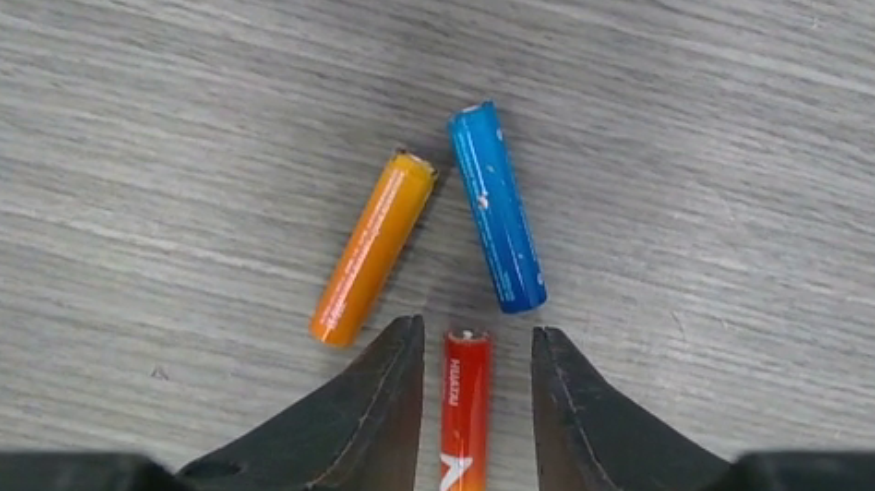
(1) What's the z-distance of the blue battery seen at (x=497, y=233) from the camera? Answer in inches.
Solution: Somewhere near 5.7 in.
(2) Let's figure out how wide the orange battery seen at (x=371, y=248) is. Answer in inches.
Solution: I'd estimate 0.4 in.
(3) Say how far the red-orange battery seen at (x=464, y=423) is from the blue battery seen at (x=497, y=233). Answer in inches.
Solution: I'd say 1.6 in.
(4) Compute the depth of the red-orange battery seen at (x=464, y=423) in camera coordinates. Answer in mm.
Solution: About 154 mm.
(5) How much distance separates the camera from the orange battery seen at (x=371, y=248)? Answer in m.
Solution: Its depth is about 0.144 m.
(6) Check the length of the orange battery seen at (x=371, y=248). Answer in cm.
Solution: Around 4.2 cm long.
